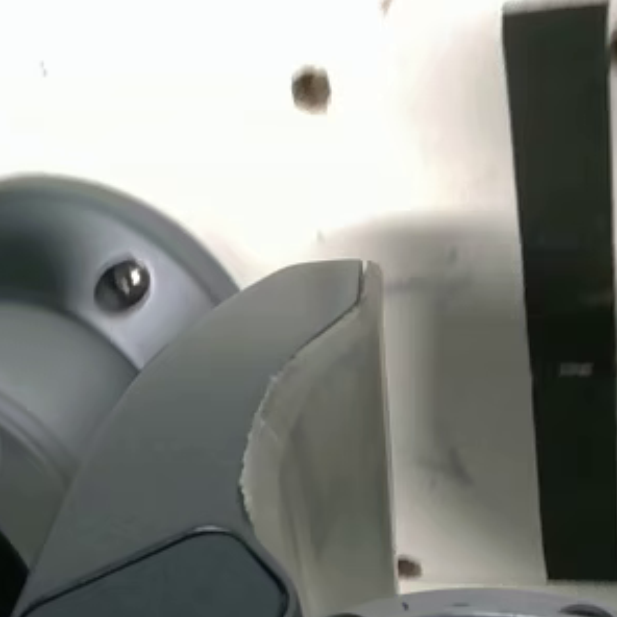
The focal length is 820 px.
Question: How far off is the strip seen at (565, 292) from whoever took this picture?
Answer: 18.3 cm.

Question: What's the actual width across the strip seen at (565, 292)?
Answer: 2.0 cm.

